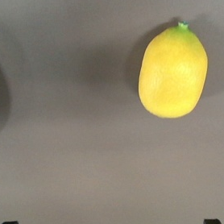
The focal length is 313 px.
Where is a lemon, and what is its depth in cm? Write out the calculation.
Position in the image: (173, 72)
Endpoints: (163, 118), (184, 23)
Span in pixels = √((184 - 163)² + (118 - 23)²) = 97 px
Actual span ≈ 8.8 cm
Depth = focal length · actual span / span in pixels = 313 · 8.8 / 97 = 28.4 cm
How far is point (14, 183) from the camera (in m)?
0.467
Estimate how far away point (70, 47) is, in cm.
32.4
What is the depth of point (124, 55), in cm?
32.2
